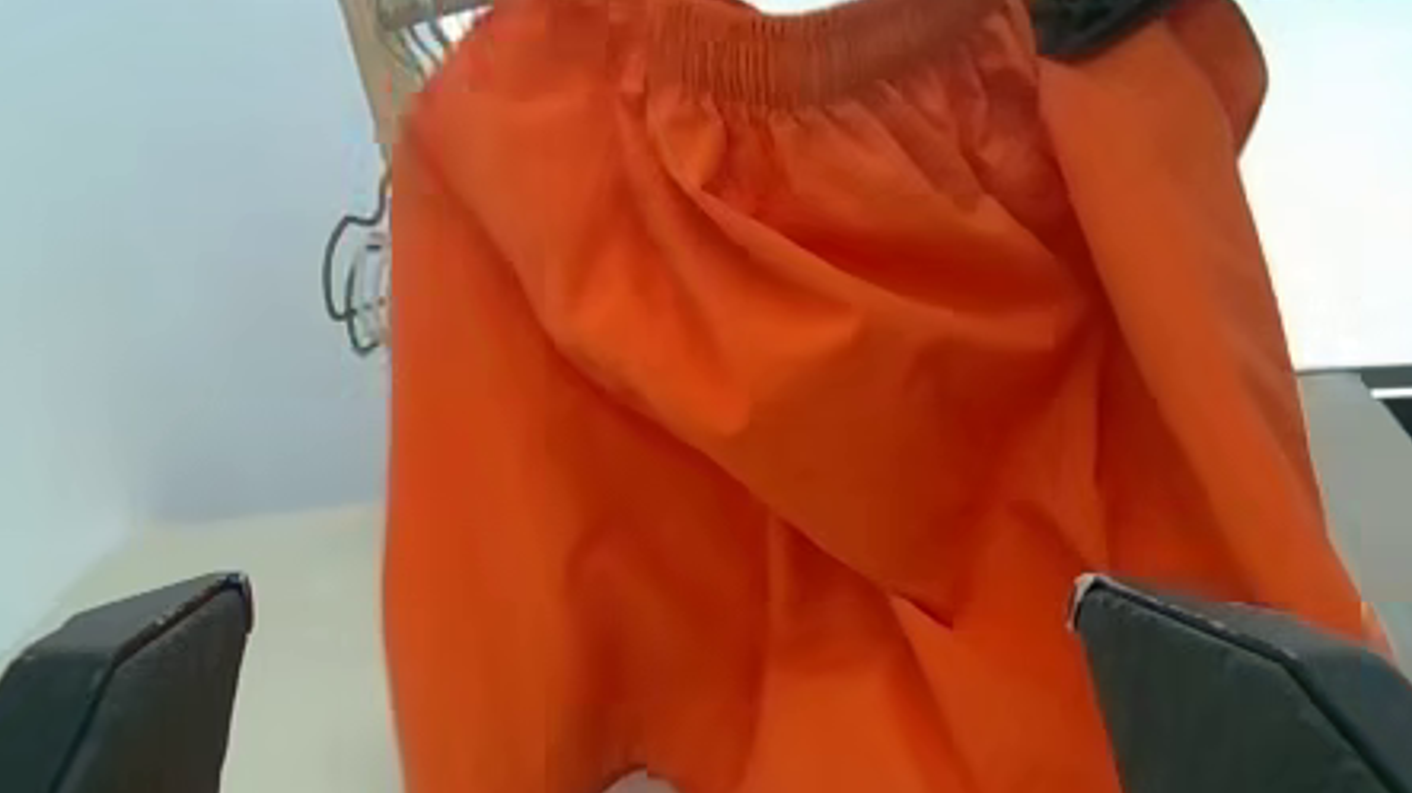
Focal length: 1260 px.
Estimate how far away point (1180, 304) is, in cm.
35.5
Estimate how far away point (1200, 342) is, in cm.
35.3
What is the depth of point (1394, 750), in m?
0.07
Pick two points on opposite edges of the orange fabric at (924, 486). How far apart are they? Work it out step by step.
Physical span ≈ 30.4 cm
Edges: (391, 476), (1319, 494)
Span in pixels = √((1319 - 391)² + (494 - 476)²) = 928 px
